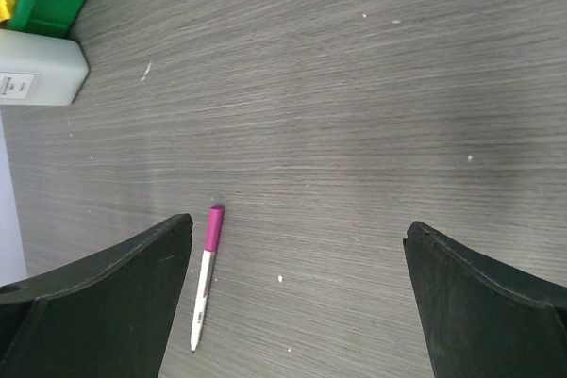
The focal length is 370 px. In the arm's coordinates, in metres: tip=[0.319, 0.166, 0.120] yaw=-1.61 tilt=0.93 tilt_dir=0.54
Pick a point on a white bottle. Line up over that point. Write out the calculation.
White bottle: at (42, 68)
Going straight down, the gripper lands at: (396, 195)
Error right in the picture ≈ -0.371 m
Error up in the picture ≈ 0.104 m
Picture right, in the arm's axes = (cos(yaw), sin(yaw)) = (cos(-1.61), sin(-1.61)) = (-0.039, -0.999)
Picture up, in the arm's axes = (-sin(yaw), cos(yaw)) = (0.999, -0.039)
Move = error right × picture right + error up × picture up = -0.371 × (-0.039, -0.999) + 0.104 × (0.999, -0.039) = (0.118, 0.367) m
Goal = tip + move = (0.319, 0.166) + (0.118, 0.367) = (0.437, 0.533) m
Length of the move = √(0.118² + 0.367²) = 0.386 m
Lined up before moving (within 0.02 m)? 0.386 ≥ 0.02, so no
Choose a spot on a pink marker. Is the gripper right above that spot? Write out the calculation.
Pink marker: at (217, 212)
Going straight down, the gripper lands at: (396, 195)
Error right in the picture ≈ -0.157 m
Error up in the picture ≈ -0.031 m
Picture right, in the arm's axes = (cos(yaw), sin(yaw)) = (cos(-1.61), sin(-1.61)) = (-0.039, -0.999)
Picture up, in the arm's axes = (-sin(yaw), cos(yaw)) = (0.999, -0.039)
Move = error right × picture right + error up × picture up = -0.157 × (-0.039, -0.999) + (-0.031) × (0.999, -0.039) = (-0.025, 0.158) m
Goal = tip + move = (0.319, 0.166) + (-0.025, 0.158) = (0.294, 0.324) m
Length of the move = √((-0.025)² + 0.158²) = 0.160 m
Lined up (within 0.02 m)? 0.160 ≥ 0.02, so no
